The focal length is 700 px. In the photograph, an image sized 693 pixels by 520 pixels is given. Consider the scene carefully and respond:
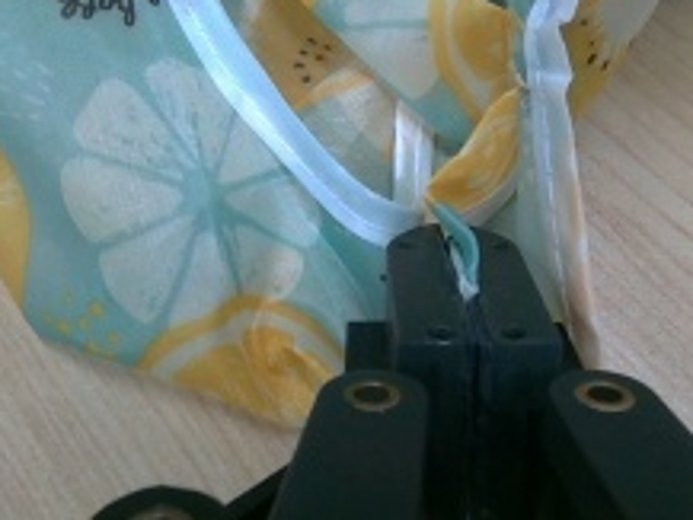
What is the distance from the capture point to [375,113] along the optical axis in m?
0.11

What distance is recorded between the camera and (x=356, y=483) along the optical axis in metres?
0.06

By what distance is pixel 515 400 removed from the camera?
77 millimetres

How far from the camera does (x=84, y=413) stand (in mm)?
112

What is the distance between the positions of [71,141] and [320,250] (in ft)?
0.12

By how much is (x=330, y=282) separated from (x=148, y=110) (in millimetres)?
36

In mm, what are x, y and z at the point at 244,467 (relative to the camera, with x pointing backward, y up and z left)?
(-97, -28, 14)

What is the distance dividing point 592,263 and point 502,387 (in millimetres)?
41

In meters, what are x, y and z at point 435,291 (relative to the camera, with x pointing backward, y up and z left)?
(-0.086, -0.004, -0.011)

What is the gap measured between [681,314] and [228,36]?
0.09m

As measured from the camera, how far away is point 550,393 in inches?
2.76

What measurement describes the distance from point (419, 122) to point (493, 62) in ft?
0.05

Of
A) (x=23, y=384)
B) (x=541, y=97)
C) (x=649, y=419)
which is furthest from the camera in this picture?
(x=23, y=384)

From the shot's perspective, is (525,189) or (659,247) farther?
(659,247)

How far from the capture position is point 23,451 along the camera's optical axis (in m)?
0.11

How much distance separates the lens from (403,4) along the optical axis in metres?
0.10

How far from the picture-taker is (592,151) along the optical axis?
121mm

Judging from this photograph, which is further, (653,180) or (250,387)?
(653,180)

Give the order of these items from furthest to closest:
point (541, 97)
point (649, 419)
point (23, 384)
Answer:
point (23, 384) → point (541, 97) → point (649, 419)

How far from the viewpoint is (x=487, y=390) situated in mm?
78

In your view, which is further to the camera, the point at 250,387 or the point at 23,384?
the point at 23,384

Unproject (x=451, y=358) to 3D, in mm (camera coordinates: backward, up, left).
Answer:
(-77, -11, -12)

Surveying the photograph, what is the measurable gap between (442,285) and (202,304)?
0.03 m
